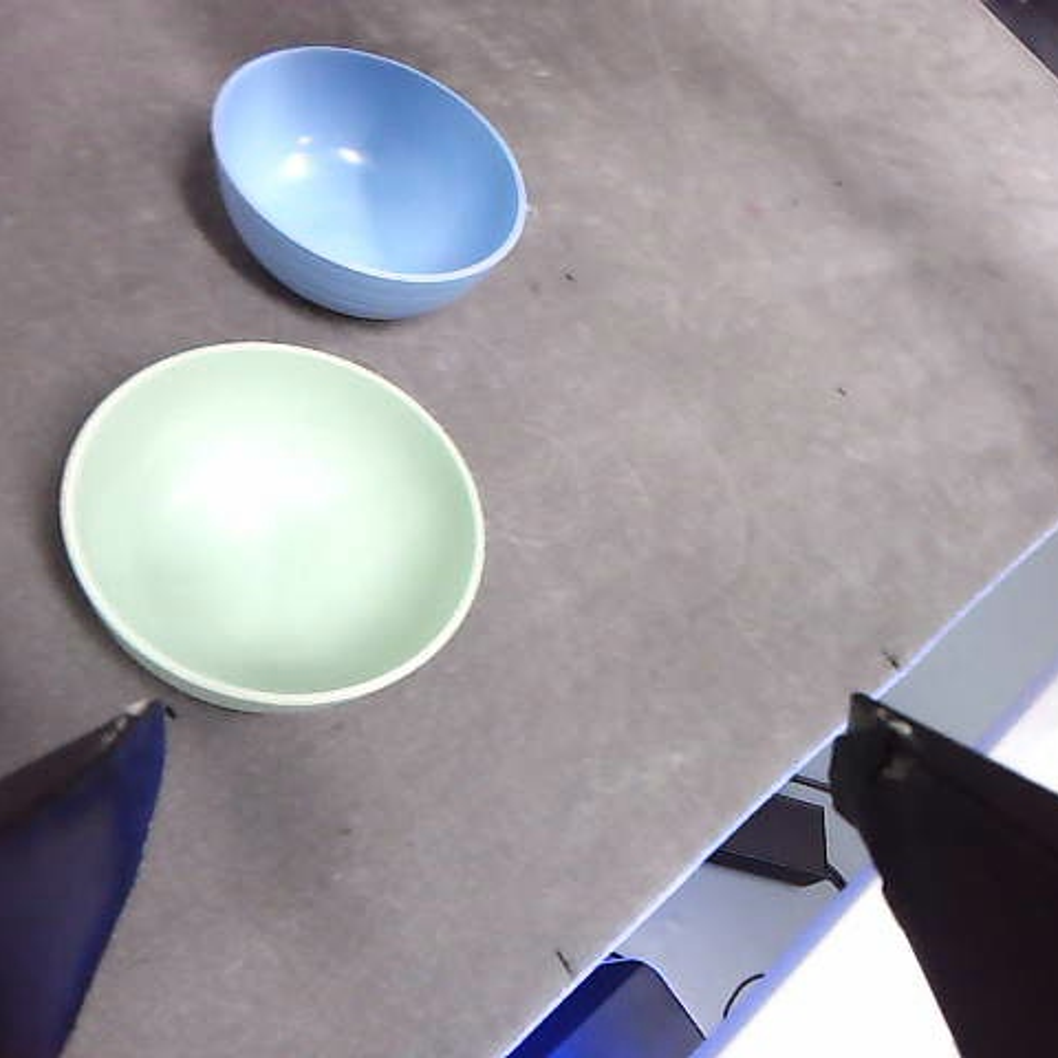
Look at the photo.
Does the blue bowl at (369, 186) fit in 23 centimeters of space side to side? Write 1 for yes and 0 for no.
1

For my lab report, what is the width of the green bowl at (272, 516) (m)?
roughly 0.14 meters

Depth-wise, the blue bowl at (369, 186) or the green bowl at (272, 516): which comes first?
the green bowl

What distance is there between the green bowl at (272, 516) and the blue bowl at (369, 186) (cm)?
roughly 19 centimeters

